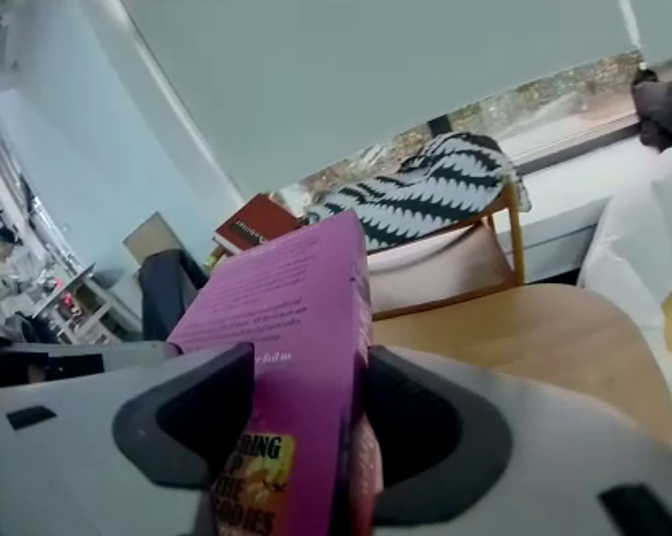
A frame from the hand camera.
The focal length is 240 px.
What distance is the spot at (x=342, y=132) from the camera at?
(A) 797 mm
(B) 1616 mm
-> A
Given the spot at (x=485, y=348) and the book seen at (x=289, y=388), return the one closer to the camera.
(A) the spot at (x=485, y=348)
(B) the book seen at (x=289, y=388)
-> B
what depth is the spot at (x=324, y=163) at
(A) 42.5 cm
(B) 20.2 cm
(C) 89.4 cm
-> C
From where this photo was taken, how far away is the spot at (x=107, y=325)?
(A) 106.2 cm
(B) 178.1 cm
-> B
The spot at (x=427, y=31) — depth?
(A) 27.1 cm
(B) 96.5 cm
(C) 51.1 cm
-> C
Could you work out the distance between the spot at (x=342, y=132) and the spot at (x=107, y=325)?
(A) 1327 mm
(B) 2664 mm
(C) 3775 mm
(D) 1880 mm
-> B
